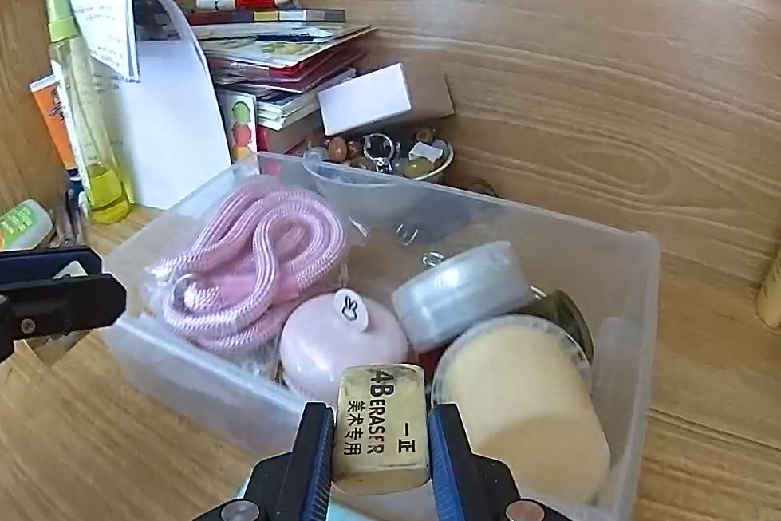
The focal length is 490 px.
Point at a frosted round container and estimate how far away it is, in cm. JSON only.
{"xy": [459, 292], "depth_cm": 20.5}
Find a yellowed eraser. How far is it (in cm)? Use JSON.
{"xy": [381, 439], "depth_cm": 11.6}
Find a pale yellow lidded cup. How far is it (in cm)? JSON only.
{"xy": [523, 398], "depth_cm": 15.3}
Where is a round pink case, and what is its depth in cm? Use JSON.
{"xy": [340, 340], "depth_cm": 21.8}
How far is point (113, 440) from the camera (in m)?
0.23
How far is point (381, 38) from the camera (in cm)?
35.0
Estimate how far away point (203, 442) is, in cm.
23.2
